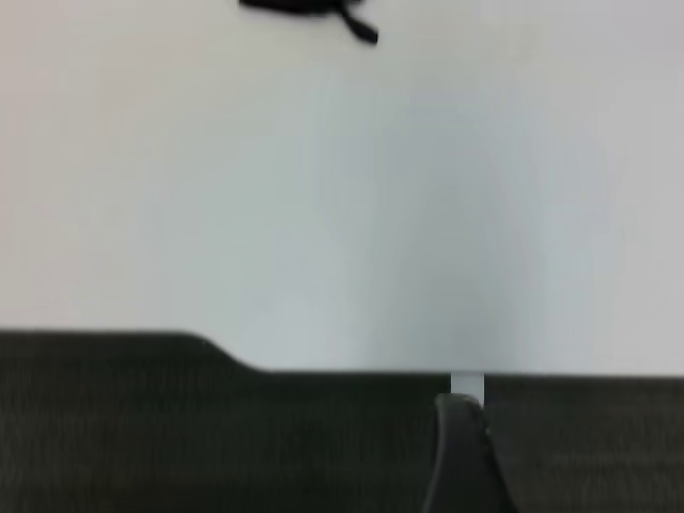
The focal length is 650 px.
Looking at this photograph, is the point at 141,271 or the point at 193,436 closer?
the point at 141,271

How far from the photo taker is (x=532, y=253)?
44.7cm

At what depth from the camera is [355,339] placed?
0.434m

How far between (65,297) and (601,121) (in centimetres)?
39.2

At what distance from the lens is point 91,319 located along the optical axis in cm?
43.7

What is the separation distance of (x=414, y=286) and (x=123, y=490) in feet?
0.969

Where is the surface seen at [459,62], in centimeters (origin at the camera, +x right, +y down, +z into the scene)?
(9.0, -14.6, 47.7)

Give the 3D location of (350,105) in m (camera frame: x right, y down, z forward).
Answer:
(0.010, -0.114, 0.471)

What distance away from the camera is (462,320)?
0.437m

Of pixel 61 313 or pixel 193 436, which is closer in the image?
pixel 61 313

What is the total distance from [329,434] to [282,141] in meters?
0.241

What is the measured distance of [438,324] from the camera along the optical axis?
1.431 feet

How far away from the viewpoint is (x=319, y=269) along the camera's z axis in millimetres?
445

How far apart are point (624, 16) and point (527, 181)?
15.0 centimetres

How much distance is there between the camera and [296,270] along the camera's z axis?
0.445 meters

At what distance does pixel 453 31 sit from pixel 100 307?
0.319 meters

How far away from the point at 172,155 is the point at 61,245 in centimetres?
9.8

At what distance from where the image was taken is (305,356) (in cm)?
43.1

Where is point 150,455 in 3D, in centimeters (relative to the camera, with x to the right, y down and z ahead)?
(-15.0, 15.7, 52.9)

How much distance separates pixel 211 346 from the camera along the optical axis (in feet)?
1.420
